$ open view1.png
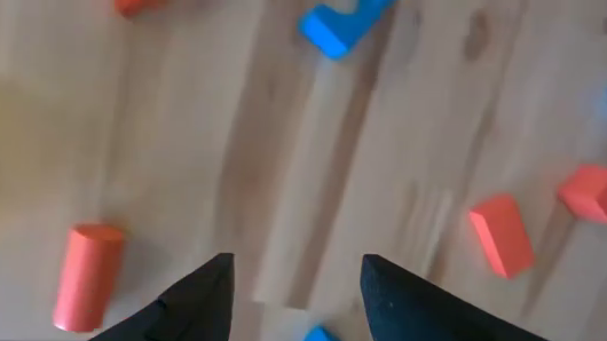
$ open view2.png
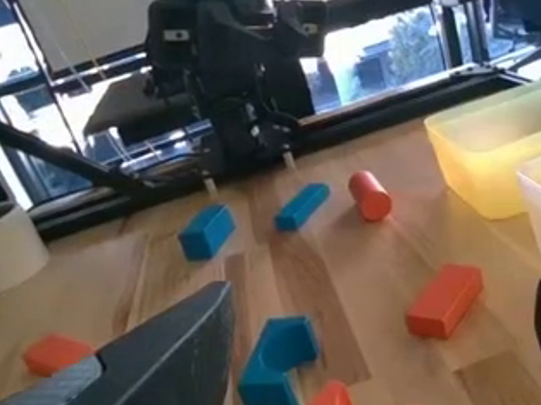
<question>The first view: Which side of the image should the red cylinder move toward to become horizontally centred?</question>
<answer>right</answer>
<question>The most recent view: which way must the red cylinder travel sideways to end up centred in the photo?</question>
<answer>left</answer>
